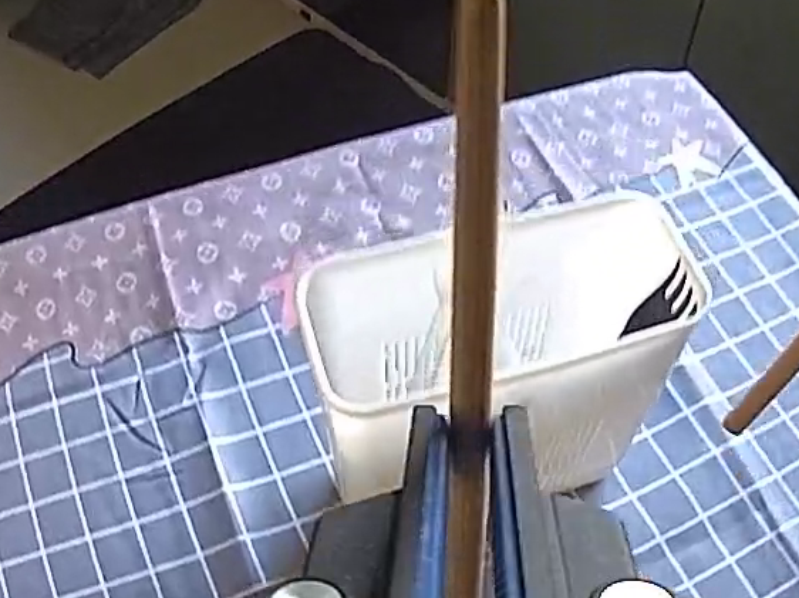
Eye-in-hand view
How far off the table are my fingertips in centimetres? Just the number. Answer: 28.3
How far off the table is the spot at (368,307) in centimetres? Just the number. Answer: 13.4
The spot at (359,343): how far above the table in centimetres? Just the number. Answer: 12.1
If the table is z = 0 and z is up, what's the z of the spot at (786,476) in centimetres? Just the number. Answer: 0.0
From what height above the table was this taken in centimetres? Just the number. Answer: 40.6
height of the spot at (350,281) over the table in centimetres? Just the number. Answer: 14.7
